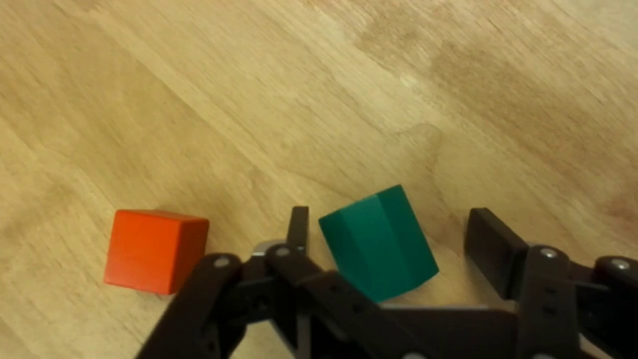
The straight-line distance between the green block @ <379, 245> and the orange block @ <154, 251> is 0.098 m.
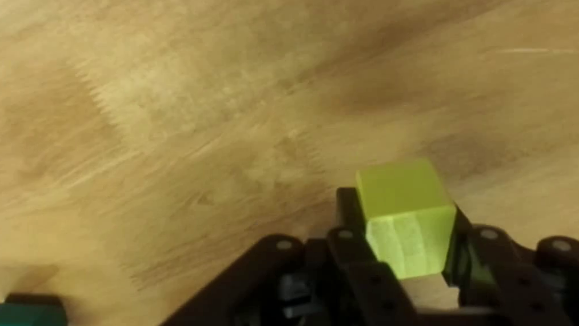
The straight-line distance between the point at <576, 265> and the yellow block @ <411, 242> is 0.048 m.
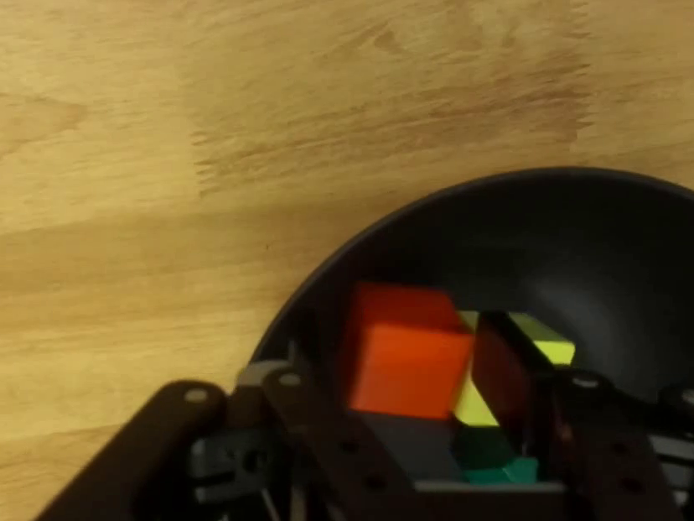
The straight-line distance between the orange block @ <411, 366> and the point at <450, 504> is 0.081 m.
